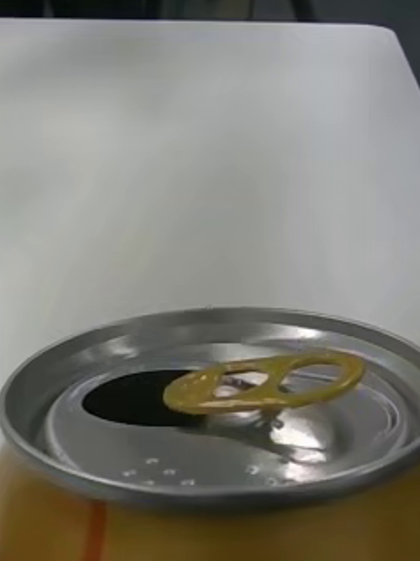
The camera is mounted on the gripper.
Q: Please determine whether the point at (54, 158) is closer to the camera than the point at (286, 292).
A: no
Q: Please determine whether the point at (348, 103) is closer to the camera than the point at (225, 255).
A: no
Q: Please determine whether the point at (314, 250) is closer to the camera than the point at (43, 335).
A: no
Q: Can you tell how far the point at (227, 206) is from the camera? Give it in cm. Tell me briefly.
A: 43.9 centimeters from the camera.
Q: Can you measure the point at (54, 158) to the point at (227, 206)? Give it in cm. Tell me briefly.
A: Somewhere around 14.1 centimeters.
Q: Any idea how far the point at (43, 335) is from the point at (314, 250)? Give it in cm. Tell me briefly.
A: Looks like 15.6 centimeters.
